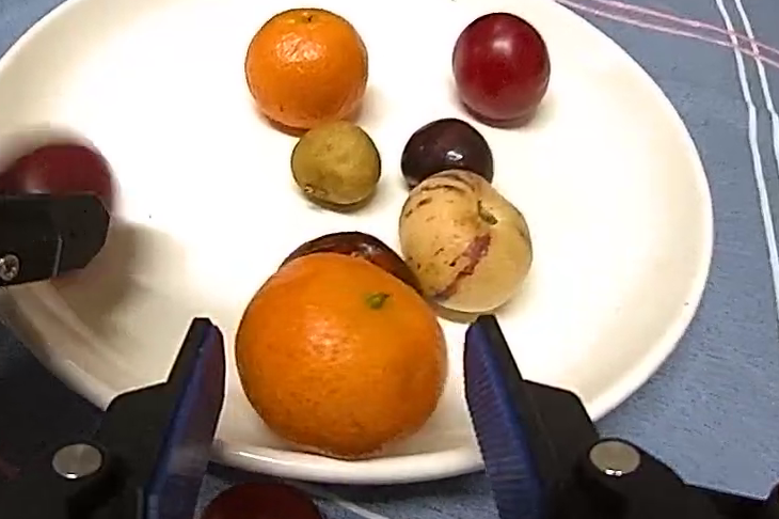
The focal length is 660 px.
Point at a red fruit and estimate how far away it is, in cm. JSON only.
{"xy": [503, 66], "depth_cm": 23.9}
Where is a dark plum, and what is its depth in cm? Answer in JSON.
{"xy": [449, 143], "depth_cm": 20.9}
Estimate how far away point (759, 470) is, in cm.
15.3
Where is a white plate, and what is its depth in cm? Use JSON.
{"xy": [134, 66], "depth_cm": 25.7}
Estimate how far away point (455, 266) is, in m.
0.172
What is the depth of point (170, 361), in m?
0.169
